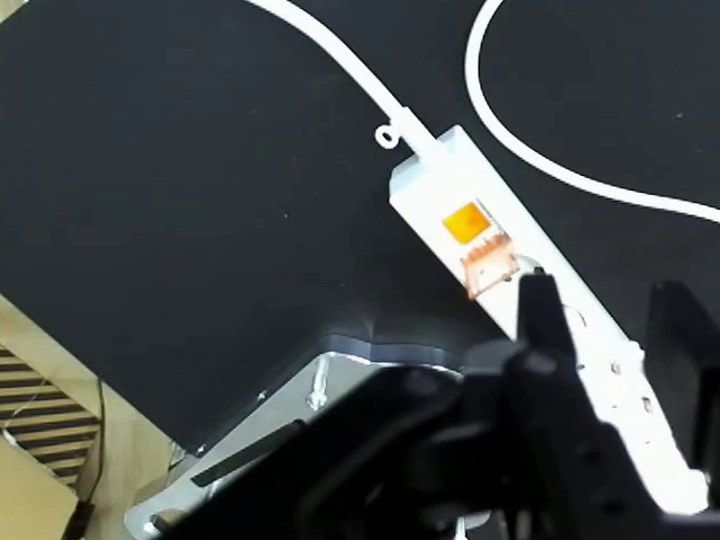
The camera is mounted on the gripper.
The orange switch @ 468,222 has a depth from the camera of 18 inches.
Measured from the camera, the surface at 603,78 is 17 inches away.
From the viewpoint of this photo, the surface at 107,488 is 66 inches away.
